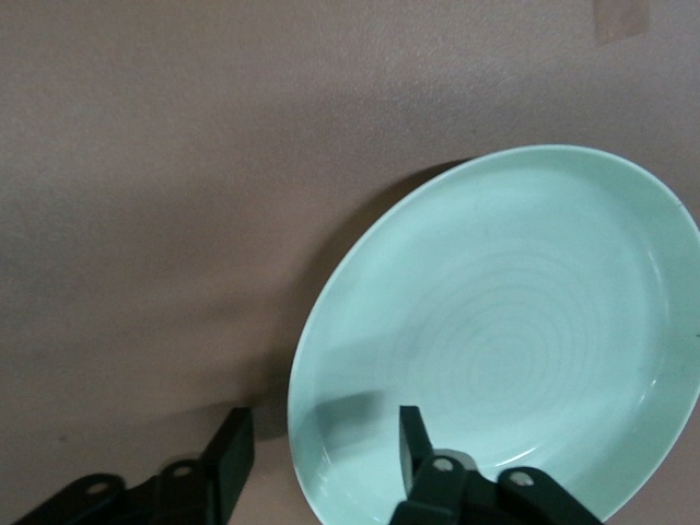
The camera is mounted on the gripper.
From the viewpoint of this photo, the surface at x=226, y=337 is 14.9cm away.
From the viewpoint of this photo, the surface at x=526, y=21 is 14.4cm away.
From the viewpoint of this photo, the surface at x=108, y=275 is 13.4cm away.
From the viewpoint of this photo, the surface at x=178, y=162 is 13.1cm away.
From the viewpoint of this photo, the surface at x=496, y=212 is 15.8cm away.
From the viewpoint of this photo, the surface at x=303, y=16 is 12.8cm away.
